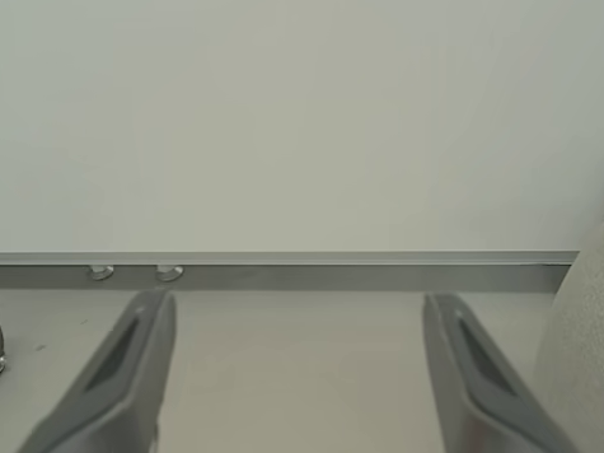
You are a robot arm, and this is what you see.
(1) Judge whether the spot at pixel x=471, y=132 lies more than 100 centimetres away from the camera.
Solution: no
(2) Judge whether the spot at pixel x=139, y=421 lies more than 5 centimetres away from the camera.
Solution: yes
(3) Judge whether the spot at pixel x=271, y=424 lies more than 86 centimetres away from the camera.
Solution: no
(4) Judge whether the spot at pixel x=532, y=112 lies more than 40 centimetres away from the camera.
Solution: yes
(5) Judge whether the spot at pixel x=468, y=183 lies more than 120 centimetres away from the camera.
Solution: no
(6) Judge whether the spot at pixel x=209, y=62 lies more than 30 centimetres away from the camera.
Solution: yes
